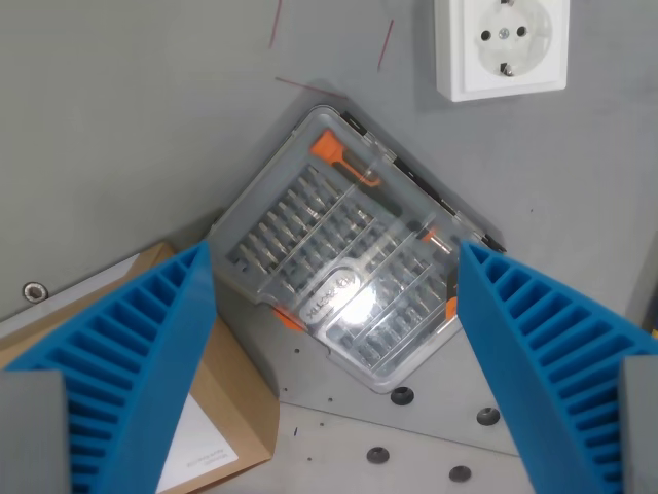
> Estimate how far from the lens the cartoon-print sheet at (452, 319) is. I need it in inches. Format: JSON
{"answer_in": null}
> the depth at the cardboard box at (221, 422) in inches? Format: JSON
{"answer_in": 16.1}
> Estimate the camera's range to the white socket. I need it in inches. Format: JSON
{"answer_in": 13.4}
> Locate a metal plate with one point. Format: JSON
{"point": [411, 422]}
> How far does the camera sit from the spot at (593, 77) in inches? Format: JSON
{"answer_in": 14.9}
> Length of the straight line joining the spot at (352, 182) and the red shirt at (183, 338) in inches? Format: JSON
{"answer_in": null}
